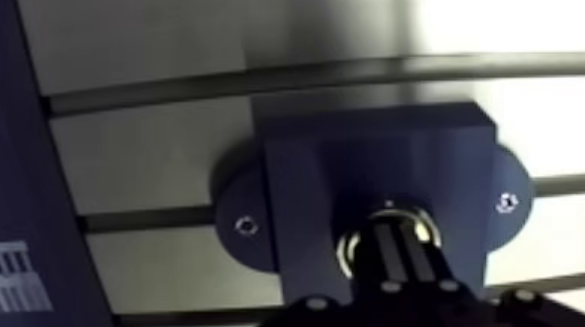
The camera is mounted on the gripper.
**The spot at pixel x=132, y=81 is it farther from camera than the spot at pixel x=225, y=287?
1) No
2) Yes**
1

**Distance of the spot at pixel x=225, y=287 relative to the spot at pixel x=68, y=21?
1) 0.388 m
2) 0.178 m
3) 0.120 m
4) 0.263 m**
3

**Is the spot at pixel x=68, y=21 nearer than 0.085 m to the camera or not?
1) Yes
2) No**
2

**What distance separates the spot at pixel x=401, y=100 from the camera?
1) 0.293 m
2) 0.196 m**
2

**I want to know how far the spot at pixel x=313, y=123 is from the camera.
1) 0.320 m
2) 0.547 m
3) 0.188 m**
3

